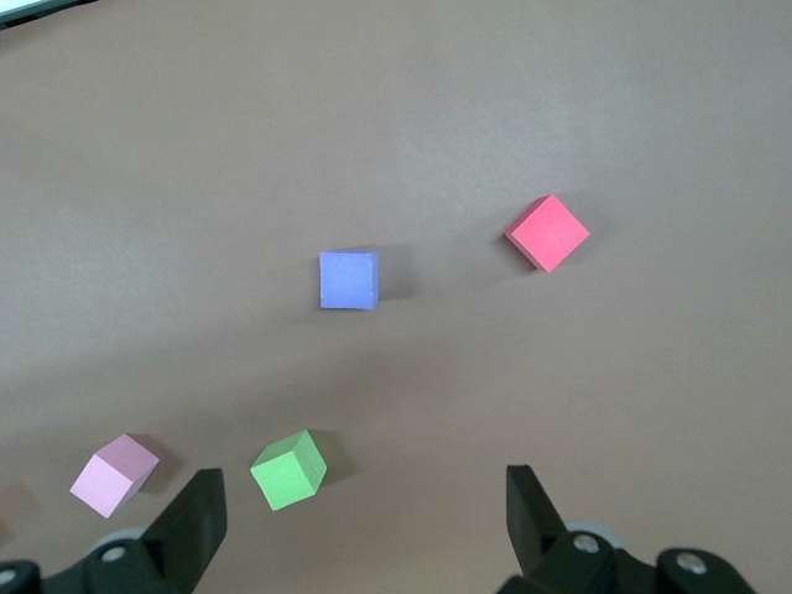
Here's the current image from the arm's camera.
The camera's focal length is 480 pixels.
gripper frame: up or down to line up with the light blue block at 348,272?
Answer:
up
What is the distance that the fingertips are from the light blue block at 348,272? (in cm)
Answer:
38.3
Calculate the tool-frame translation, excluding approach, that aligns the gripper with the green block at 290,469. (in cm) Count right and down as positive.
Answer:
(-11.1, +18.0)
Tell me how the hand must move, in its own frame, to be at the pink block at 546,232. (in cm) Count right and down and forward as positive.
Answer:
(+17.1, -9.0, +35.7)
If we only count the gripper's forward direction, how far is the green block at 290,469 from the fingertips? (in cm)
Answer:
36.8
